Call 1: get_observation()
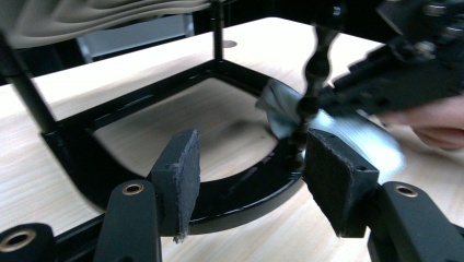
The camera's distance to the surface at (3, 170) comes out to 0.22 metres.
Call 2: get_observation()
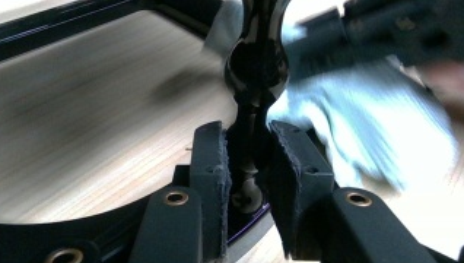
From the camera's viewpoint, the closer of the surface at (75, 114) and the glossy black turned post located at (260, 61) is the glossy black turned post located at (260, 61).
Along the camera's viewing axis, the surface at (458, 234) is 0.14 metres out.
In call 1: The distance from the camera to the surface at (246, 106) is 0.31 metres.
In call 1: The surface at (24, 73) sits 0.20 metres from the camera.
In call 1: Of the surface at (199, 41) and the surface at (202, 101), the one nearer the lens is the surface at (202, 101).
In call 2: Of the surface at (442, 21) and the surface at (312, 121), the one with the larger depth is the surface at (312, 121).
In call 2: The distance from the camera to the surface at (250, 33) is 0.08 metres.
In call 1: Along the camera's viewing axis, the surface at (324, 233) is 0.18 metres out.
